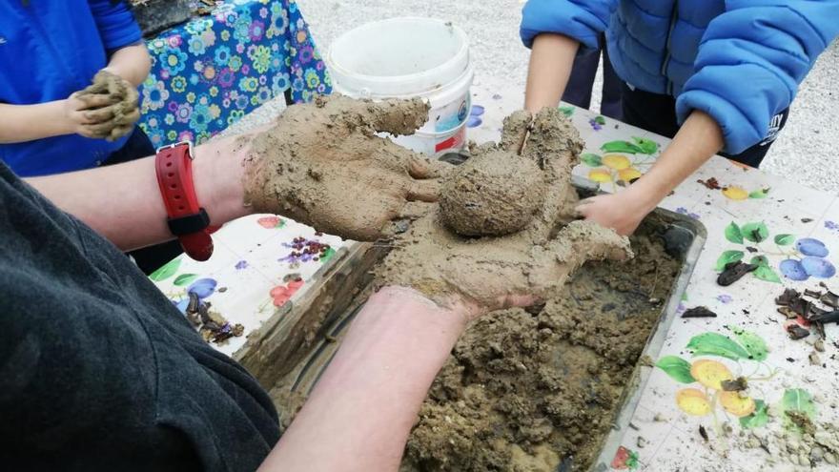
Q: The lump of wet clay at (492, 194): how wide in mm? Format: JSON
A: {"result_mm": 75}
Q: In this picture, how far from the camera is the red wristwatch in mm? Format: JSON
A: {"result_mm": 502}
Q: Give the depth of the lump of wet clay at (492, 194) relative to the camera. I need it in mm. Format: JSON
A: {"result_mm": 487}
